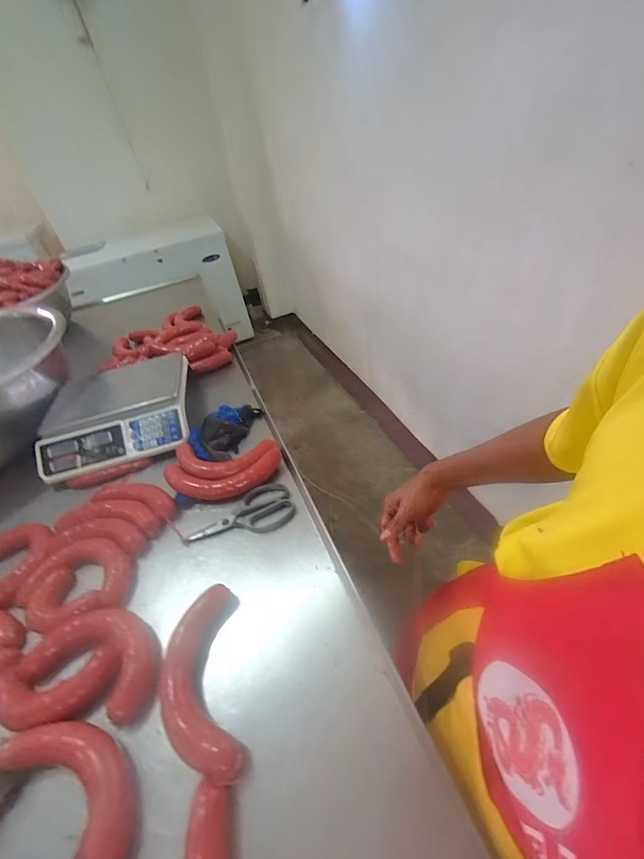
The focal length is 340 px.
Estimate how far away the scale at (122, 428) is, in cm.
86.3
